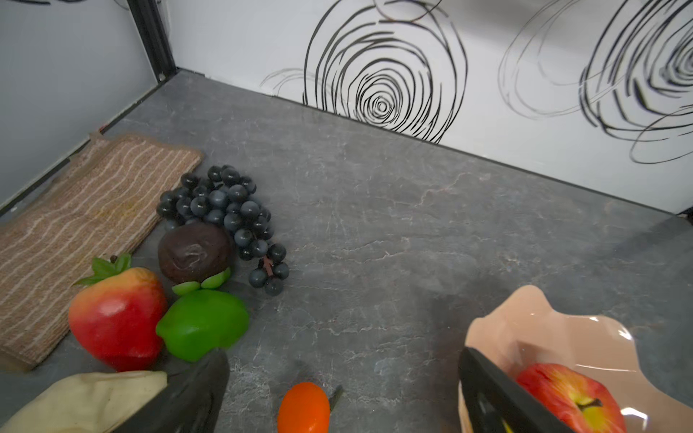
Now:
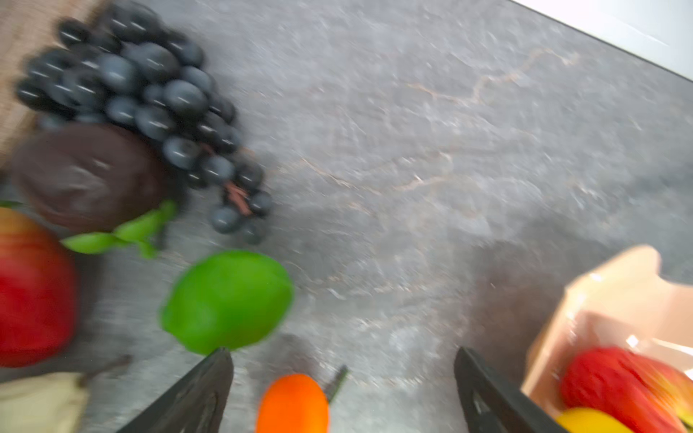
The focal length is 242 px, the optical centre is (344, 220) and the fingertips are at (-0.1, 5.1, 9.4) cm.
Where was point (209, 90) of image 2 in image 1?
[260, 204]
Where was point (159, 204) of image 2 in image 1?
[226, 268]
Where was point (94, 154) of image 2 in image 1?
[204, 237]
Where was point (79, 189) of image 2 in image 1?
[195, 255]
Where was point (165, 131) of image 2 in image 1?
[236, 226]
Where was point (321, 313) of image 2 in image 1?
[323, 345]
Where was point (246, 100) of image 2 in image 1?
[276, 209]
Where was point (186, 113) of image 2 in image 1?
[249, 216]
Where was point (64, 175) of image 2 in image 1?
[189, 247]
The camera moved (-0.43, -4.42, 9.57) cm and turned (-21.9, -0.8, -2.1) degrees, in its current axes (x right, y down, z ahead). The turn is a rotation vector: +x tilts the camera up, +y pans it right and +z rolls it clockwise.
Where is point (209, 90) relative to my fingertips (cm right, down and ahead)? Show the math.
In image 1: (260, 204)
Lens distortion: small
With the camera's turn undone = (260, 204) rotated by (21.9, 0.8, 2.1) degrees = (257, 100)
Parallax in x = 257 - 209 = 48 px
Pixels from centre = 257 - 344 = -87 px
Depth = (focal length * move right - pixels from centre * move ahead) / parallax = (242 * (-0.43) - (-87) * 9.57) / 48 = (-104.06 - (-832.59)) / 48 = 728.53 / 48 = 15.2 cm
Right of the camera: about -8.5 cm
Down from the camera: about -7.6 cm
Offset = (right, down, depth) - fingertips = (-8.5, -7.6, 15.2) - (-0.1, 5.1, 9.4) = (-8.4, -12.7, 5.8) cm
If I closed now, would that point be between the fingertips? no
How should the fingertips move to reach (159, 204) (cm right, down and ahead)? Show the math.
In image 1: (226, 268)
Lens distortion: small
With the camera's turn undone = (226, 268) rotated by (21.9, 0.8, 2.1) degrees = (230, 170)
Parallax in x = 230 - 159 = 71 px
Pixels from centre = 230 - 344 = -114 px
Depth = (focal length * move right - pixels from centre * move ahead) / parallax = (242 * (-0.43) - (-114) * 9.57) / 71 = (-104.06 - (-1090.98)) / 71 = 986.92 / 71 = 13.9 cm
Right of the camera = (x - centre x) * depth / focal length = (159 - 344) * 13.9 / 242 = -10.6 cm
Down from the camera = (y - centre y) * depth / focal length = (204 - 220) * 13.9 / 242 = -0.9 cm
Offset = (right, down, depth) - fingertips = (-10.6, -0.9, 13.9) - (-0.1, 5.1, 9.4) = (-10.5, -6.0, 4.5) cm
If I closed now, would that point be between the fingertips? no
